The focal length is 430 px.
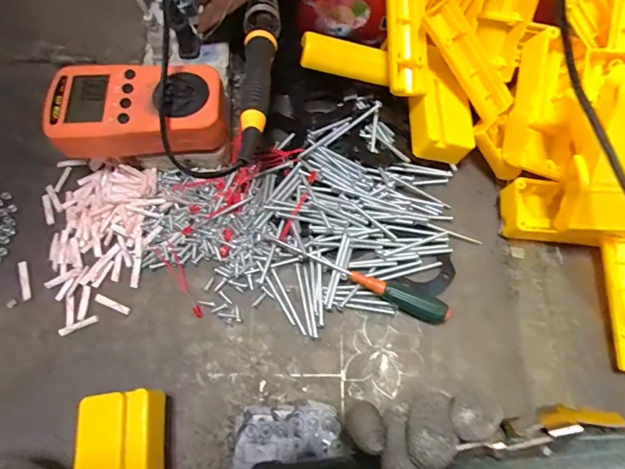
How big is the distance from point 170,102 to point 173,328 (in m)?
0.167

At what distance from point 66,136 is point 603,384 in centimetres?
42.7

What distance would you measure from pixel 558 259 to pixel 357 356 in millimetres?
184

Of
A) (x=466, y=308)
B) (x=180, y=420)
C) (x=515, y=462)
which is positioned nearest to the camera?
(x=515, y=462)

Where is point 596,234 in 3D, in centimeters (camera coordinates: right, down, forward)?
(22.1, 0.0, 33.5)

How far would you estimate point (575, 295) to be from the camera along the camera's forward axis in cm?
33.8

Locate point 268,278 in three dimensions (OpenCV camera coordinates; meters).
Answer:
(-0.034, 0.034, 0.333)

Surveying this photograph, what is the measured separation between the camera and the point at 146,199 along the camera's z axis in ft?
1.130

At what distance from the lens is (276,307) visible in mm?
328

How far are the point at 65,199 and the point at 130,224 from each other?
66 millimetres

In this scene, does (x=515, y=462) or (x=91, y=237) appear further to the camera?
(x=91, y=237)

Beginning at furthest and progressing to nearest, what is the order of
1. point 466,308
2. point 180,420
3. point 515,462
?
point 466,308, point 180,420, point 515,462

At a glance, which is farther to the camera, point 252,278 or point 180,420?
point 252,278

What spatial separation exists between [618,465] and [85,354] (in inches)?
12.71

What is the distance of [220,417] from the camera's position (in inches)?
11.76

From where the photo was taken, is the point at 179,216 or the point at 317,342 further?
the point at 179,216

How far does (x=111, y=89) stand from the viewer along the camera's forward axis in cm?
32.3

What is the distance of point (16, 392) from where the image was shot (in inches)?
12.16

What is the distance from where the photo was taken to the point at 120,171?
359 mm

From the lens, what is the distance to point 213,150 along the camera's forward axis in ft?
1.137

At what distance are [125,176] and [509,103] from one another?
0.322m

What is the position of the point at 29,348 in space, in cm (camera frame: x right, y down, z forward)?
(-21.0, 8.5, 31.8)

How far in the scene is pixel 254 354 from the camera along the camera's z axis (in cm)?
31.4
